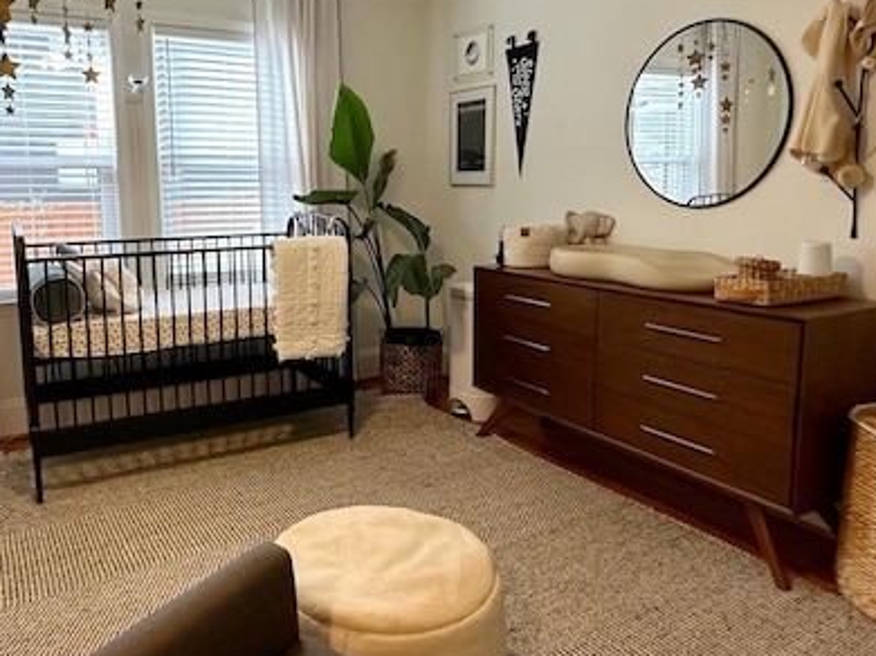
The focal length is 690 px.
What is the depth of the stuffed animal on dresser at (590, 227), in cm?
325.4
